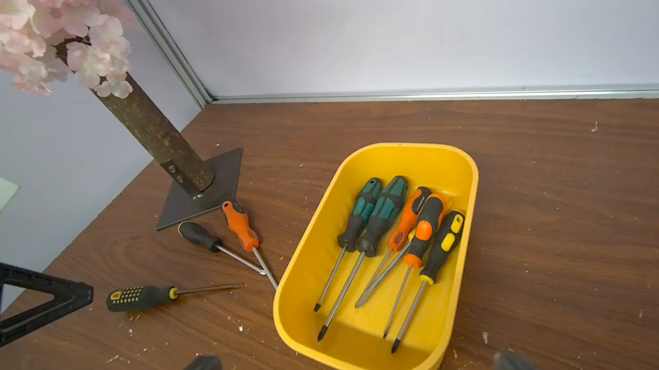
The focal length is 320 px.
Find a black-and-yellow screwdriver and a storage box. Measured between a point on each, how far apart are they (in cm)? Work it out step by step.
Black-and-yellow screwdriver: pixel (449, 235), depth ≈ 34.4 cm
Storage box: pixel (436, 166), depth ≈ 38.4 cm
Gap in the image plane ≈ 7.3 cm
Depth gap = 38.4 - 34.4 = 4.0 cm
Straight-line distance = √(gap in the image plane² + depth gap²) = √(7.3² + 4.0²) = 8.3 cm
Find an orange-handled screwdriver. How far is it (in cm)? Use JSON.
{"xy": [236, 218], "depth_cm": 47.5}
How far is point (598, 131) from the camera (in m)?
0.41
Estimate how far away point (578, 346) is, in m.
0.27
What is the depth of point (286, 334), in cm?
28.6
